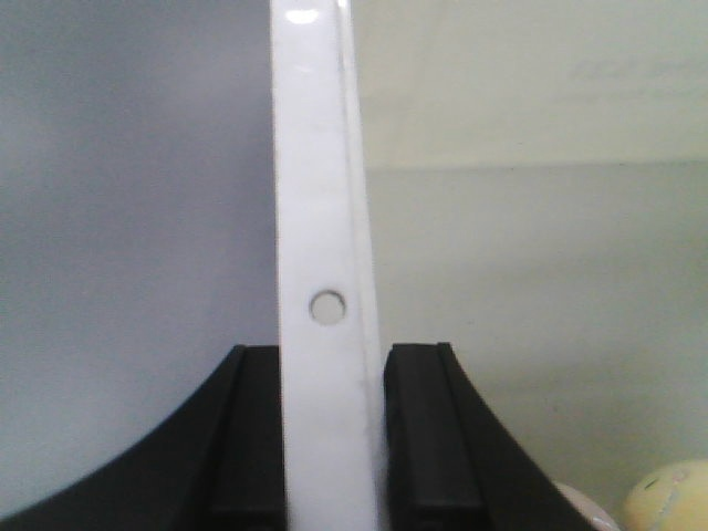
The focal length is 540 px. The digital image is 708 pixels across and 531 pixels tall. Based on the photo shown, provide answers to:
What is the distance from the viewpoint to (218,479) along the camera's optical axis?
78mm

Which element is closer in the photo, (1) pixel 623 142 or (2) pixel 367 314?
(2) pixel 367 314

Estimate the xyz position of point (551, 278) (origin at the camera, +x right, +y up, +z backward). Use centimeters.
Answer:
(12.7, -2.2, -33.2)

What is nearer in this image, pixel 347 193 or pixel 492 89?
pixel 347 193

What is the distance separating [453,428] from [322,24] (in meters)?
0.083

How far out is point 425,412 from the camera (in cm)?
8.9

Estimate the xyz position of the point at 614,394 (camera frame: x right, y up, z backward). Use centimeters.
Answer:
(15.7, -8.8, -31.7)

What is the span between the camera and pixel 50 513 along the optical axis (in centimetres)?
6.3

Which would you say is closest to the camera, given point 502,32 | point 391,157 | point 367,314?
point 367,314

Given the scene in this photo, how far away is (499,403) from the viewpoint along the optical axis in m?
0.306

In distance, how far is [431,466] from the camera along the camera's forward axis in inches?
3.07

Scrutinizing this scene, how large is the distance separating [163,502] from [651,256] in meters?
0.356

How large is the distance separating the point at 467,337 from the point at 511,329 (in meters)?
0.029

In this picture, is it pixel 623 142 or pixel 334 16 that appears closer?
pixel 334 16

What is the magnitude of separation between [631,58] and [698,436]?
214mm

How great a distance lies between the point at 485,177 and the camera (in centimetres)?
34.4

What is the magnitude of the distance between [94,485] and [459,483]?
0.047 meters

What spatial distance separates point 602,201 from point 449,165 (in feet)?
0.336

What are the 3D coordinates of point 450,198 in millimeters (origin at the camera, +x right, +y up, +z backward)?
(67, 26, -335)

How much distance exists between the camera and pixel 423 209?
0.331 meters

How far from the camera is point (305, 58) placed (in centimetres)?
11.3

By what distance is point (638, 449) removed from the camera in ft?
1.007

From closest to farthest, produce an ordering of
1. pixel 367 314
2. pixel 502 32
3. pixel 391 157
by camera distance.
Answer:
pixel 367 314
pixel 502 32
pixel 391 157
